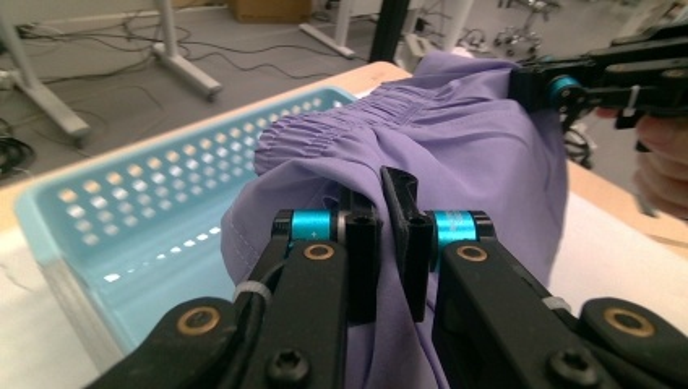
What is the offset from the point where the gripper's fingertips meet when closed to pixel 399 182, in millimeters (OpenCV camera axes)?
(6, -11, -15)

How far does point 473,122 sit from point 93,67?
79.65 inches

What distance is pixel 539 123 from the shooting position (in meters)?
0.187

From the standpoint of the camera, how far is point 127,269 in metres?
0.284

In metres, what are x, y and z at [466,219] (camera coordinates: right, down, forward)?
(0.031, 0.006, 0.088)

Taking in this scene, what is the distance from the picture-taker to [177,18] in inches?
86.07

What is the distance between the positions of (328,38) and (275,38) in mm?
348

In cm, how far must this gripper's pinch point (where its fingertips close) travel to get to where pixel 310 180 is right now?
2.4

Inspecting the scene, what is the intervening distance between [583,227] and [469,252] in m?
0.453

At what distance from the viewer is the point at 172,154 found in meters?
0.289

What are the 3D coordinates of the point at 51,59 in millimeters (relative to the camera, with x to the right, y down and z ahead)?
(-1366, -633, 1629)

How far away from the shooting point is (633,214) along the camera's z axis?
49.4 cm

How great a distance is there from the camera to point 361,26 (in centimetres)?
263.0

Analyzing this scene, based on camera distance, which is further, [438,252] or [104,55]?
[104,55]

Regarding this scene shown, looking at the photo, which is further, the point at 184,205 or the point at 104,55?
the point at 104,55

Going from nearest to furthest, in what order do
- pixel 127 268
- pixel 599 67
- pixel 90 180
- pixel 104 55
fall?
pixel 599 67 < pixel 90 180 < pixel 127 268 < pixel 104 55

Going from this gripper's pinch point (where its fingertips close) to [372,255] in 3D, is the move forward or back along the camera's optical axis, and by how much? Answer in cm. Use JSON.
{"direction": "back", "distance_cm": 2.9}

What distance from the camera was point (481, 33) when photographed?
115.99 inches

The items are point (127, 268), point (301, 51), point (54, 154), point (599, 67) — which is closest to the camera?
point (599, 67)

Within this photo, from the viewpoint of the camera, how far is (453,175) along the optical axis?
0.431 feet

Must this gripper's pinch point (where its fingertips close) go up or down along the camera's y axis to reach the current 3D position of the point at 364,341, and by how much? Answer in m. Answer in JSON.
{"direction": "down", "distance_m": 0.029}

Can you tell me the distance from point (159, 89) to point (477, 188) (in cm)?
181.2

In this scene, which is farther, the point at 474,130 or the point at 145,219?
the point at 145,219

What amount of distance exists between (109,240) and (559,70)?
1.097 feet

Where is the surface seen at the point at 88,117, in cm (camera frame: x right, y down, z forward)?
(-102.8, -31.0, 140.3)

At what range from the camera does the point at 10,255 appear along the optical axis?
0.905 feet

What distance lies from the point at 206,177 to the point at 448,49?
2.275 meters
